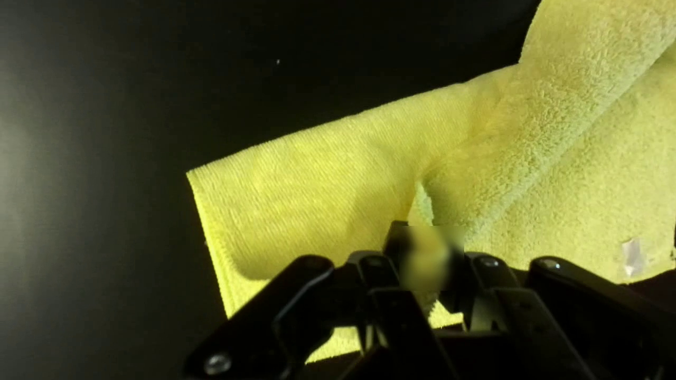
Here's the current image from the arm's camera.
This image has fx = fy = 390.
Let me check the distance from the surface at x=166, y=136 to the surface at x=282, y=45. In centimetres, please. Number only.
8
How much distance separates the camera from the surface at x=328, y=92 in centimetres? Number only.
23
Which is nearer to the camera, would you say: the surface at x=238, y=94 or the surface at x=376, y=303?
surface at x=376, y=303
